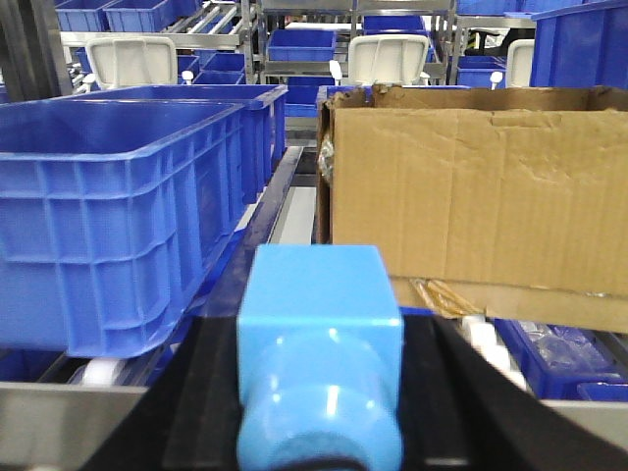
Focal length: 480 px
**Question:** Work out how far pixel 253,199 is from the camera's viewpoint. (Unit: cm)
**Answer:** About 80.2cm.

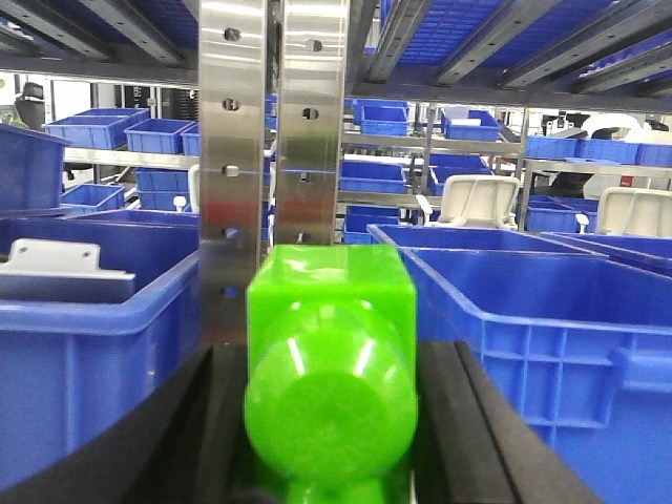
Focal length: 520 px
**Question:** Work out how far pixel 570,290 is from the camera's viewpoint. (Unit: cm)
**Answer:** About 77.2cm.

